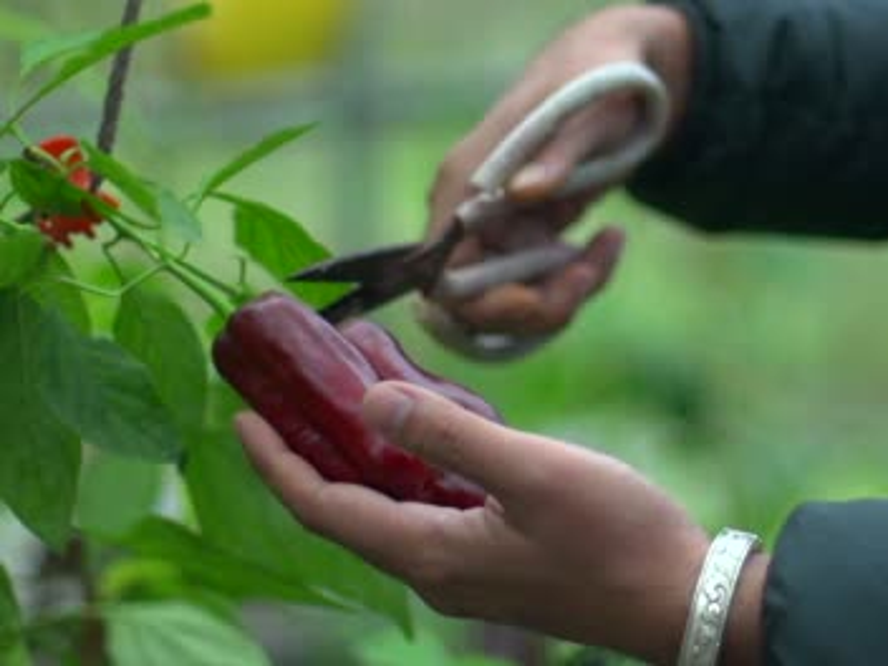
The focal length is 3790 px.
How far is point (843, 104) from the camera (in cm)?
194.7
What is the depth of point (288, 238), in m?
1.441
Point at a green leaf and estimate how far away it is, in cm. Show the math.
Location: (273, 523)
Edge pixels: (190, 450), (407, 626)
Apparent size = √((407 − 190)² + (626 − 450)²) = 279 px
Real size ≈ 10.8 cm
Distance = focal length × real size / apparent size = 3790 × 10.8 / 279 = 146.7 cm
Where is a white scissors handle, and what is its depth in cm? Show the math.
Location: (573, 185)
Edge pixels: (442, 344), (634, 64)
Apparent size = √((634 − 442)² + (344 − 64)²) = 340 px
Real size ≈ 15.4 cm
Distance = focal length × real size / apparent size = 3790 × 15.4 / 340 = 171.7 cm
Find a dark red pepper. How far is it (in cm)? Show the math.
Location: (326, 397)
Edge pixels: (235, 314), (478, 505)
Apparent size = √((478 − 235)² + (505 − 314)²) = 309 px
Real size ≈ 11.4 cm
Distance = focal length × real size / apparent size = 3790 × 11.4 / 309 = 139.8 cm
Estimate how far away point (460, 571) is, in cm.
136.3
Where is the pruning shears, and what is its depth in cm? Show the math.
Location: (493, 203)
Edge pixels: (331, 319), (659, 87)
Apparent size = √((659 − 331)² + (319 − 87)²) = 402 px
Real size ≈ 18.0 cm
Distance = focal length × real size / apparent size = 3790 × 18.0 / 402 = 169.7 cm
